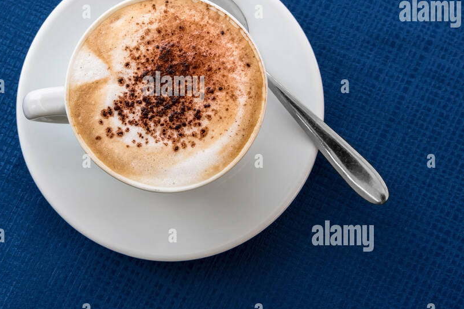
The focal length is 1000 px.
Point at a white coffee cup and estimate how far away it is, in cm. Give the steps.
Pixel: (58, 97)
Opposite edges: (23, 104), (265, 90)
Apparent size = √((265 - 23)² + (104 - 90)²) = 242 px
Physical size ≈ 11.2 cm
Distance = focal length · physical size / apparent size = 1000 · 11.2 / 242 = 46.3 cm
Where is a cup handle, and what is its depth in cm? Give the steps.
Pixel: (46, 105)
Opposite edges: (23, 104), (64, 107)
Apparent size = √((64 - 23)² + (107 - 104)²) = 41 px
Physical size ≈ 1.9 cm
Distance = focal length · physical size / apparent size = 1000 · 1.9 / 41 = 46.3 cm
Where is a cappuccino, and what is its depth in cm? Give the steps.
Pixel: (166, 91)
Opposite edges: (68, 99), (265, 84)
Apparent size = √((265 - 68)² + (99 - 84)²) = 198 px
Physical size ≈ 9.2 cm
Distance = focal length · physical size / apparent size = 1000 · 9.2 / 198 = 46.5 cm
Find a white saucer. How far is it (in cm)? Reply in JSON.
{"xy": [193, 207], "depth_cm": 49.3}
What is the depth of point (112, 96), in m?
0.46
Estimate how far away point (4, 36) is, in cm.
56.0
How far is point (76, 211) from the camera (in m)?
0.49
